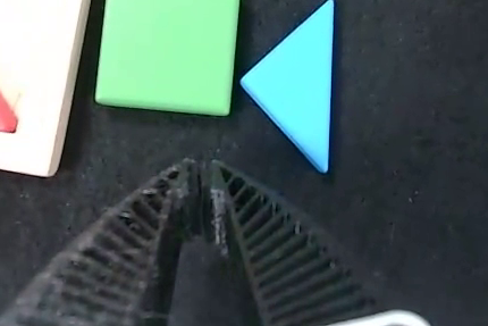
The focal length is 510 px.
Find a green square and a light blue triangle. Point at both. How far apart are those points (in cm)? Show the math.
Green square: pixel (168, 44), depth ≈ 14.2 cm
Light blue triangle: pixel (299, 85), depth ≈ 14.5 cm
Difference across the image ≈ 3.8 cm
Depth difference = 14.5 − 14.2 = 0.3 cm
Total distance = √(difference across the image² + depth difference²) = √(3.8² + 0.3²) = 3.8 cm
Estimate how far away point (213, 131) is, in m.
0.151
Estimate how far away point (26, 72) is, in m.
0.145
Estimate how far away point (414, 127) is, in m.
0.155
